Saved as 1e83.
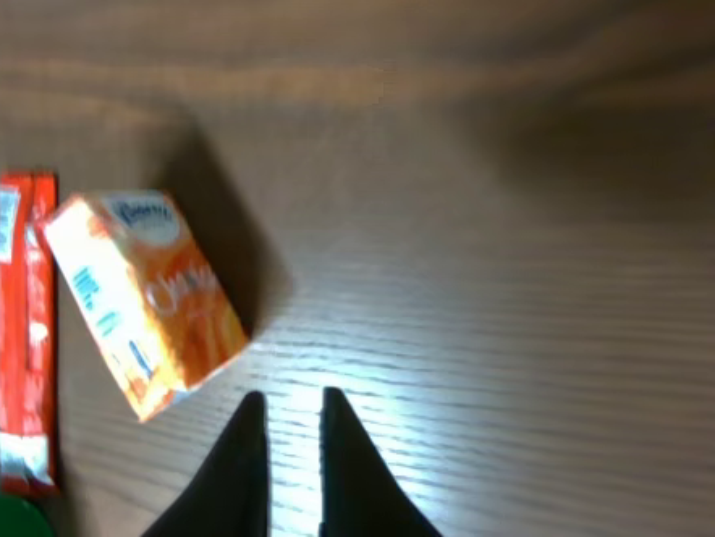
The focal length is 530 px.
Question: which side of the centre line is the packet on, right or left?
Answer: left

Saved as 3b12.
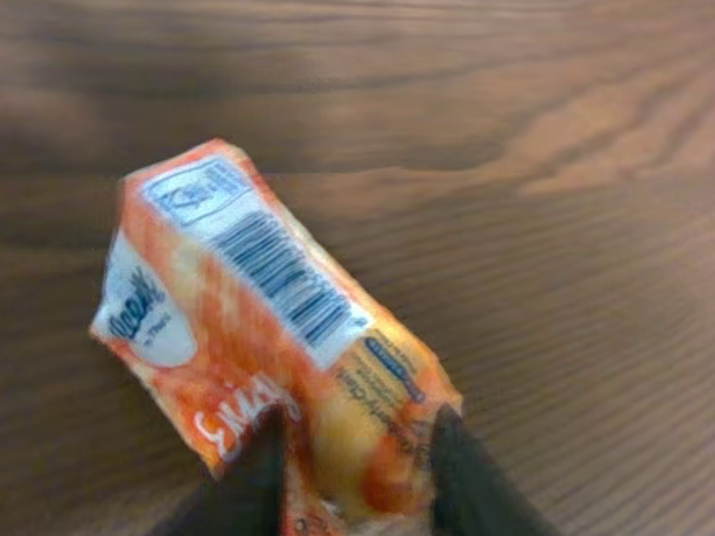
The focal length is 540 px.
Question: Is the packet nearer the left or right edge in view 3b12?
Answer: left

